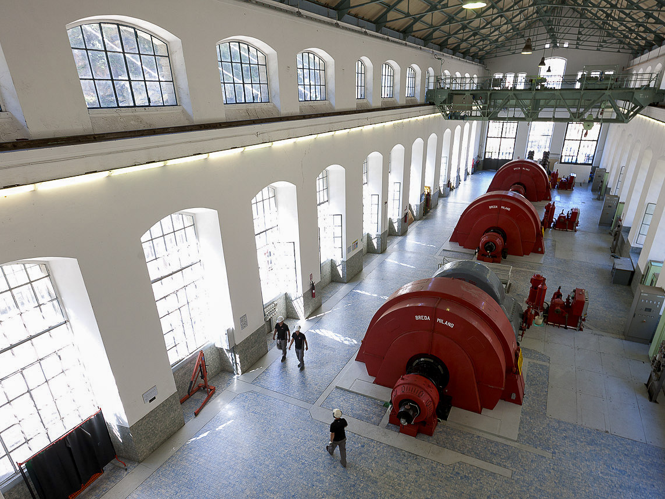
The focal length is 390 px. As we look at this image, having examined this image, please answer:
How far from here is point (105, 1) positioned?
17.8ft

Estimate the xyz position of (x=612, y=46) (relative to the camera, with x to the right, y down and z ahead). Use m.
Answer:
(19.37, -14.04, 26.37)

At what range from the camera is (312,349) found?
10.1m

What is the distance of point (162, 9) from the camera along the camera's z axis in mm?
6151

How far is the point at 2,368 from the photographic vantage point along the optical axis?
577cm

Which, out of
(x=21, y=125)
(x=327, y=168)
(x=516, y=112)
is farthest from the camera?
(x=516, y=112)

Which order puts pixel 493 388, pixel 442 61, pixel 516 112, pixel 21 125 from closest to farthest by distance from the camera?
pixel 21 125 < pixel 493 388 < pixel 442 61 < pixel 516 112

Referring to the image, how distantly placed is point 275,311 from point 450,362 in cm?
542

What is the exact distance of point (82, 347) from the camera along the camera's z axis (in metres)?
6.39

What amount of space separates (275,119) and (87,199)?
441 centimetres

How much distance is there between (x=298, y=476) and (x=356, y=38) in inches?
454

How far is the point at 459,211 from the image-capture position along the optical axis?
2142 cm

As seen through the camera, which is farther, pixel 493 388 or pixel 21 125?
pixel 493 388

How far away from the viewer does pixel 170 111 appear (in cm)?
684

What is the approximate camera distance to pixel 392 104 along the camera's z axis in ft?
51.4

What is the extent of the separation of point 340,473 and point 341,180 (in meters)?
8.41

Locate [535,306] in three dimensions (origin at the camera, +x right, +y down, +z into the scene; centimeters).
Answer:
(572, 160, 1079)

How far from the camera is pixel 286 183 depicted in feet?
32.8

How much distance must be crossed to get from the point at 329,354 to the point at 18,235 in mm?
6775

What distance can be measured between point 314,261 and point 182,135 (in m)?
5.87

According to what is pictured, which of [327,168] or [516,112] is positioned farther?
[516,112]

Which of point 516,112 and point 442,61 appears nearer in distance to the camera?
point 442,61

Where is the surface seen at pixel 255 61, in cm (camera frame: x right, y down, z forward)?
(-167, -409, 861)
